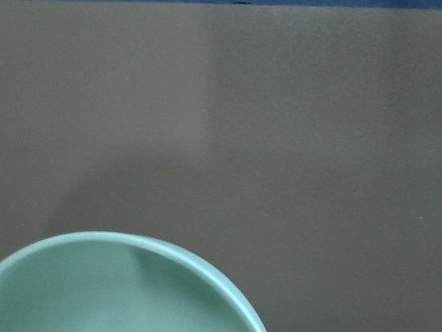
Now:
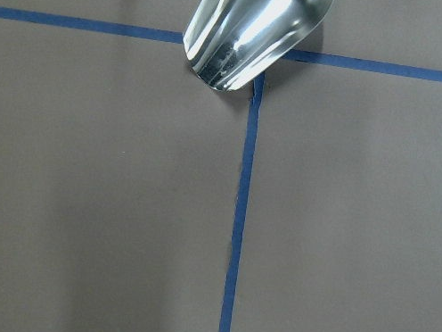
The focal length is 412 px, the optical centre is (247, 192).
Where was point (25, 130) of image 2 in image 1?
[248, 192]
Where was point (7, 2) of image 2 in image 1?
out of view
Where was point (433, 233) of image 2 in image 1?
out of view
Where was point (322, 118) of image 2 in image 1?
out of view
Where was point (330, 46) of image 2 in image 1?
out of view
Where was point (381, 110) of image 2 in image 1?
out of view
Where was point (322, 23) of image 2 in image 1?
out of view
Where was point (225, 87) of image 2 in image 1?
out of view
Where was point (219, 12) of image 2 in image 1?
out of view
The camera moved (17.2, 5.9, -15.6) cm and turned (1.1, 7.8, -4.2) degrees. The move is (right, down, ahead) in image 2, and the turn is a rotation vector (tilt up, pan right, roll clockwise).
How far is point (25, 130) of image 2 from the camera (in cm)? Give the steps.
In image 1: (248, 192)
Lens distortion: small
With the camera's turn undone = (248, 192) rotated by (-1.1, -7.8, 4.2) degrees = (191, 198)
Parallax in x = 191 - 25 = 166 px
Pixels from centre = 191 - 247 = -56 px
Depth = (focal length * move right - pixels from centre * move ahead) / parallax = (412 * 17.2 - (-56) * (-15.6)) / 166 = (7086.4 - 873.6) / 166 = 6212.8 / 166 = 37.4 cm
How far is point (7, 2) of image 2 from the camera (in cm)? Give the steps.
In image 1: out of view, so can't triangulate
Estimated depth ~ 37.5 cm
